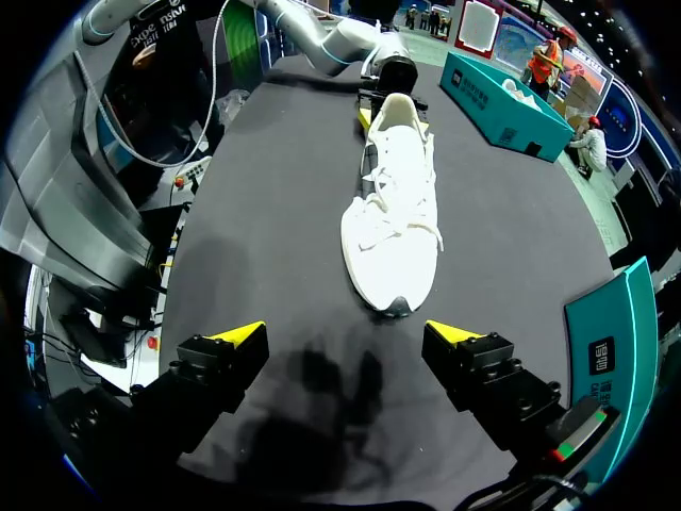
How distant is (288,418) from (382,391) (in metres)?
0.103

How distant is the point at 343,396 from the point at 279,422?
7.6 cm

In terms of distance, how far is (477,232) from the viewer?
29.6 cm

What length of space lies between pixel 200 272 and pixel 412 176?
0.938ft

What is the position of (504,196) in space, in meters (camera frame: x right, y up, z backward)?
(0.300, 0.091, -0.340)

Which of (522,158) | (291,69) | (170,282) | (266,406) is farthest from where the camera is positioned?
(291,69)

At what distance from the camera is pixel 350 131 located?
39.9 centimetres

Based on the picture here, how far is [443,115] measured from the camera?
0.467 metres

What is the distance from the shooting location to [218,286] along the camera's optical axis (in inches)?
9.64

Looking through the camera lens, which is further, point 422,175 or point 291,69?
point 291,69

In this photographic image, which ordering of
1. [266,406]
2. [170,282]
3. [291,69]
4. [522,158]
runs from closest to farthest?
1. [266,406]
2. [170,282]
3. [522,158]
4. [291,69]

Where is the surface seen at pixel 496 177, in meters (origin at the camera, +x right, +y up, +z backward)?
(0.303, 0.136, -0.364)

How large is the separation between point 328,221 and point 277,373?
0.196m

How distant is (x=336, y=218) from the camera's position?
0.975 ft

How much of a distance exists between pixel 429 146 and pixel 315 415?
0.337 m

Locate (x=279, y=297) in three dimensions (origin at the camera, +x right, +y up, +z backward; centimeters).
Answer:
(-7.5, -5.9, -24.3)

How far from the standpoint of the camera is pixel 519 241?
0.293 meters

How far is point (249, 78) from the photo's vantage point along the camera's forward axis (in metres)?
2.346

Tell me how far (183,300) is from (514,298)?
1.473 feet

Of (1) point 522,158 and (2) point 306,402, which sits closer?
(2) point 306,402

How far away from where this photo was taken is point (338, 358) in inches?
8.42

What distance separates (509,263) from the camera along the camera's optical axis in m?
0.273

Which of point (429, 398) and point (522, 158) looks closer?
point (429, 398)
